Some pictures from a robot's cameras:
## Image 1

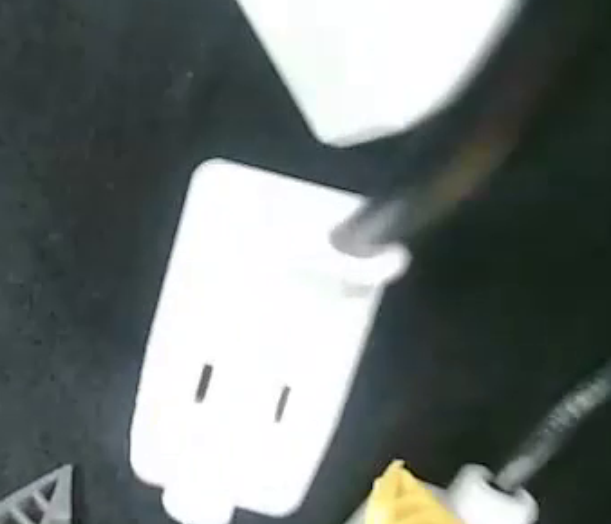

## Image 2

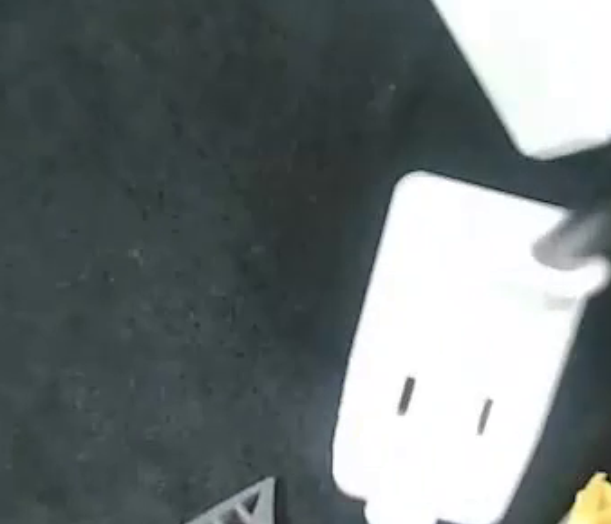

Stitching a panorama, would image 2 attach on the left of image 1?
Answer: yes
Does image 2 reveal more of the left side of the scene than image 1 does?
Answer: yes
